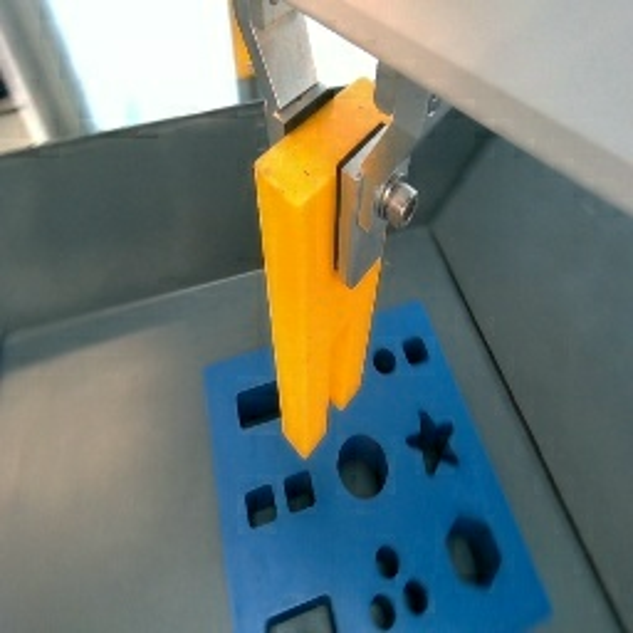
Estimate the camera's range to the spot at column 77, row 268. It's roughly 41.8 centimeters from the lens.
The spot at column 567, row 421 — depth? Estimated at 36.1 centimeters.
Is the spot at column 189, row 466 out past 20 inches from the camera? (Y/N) N
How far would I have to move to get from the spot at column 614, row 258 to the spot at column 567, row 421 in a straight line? They're about 12.0 centimeters apart.
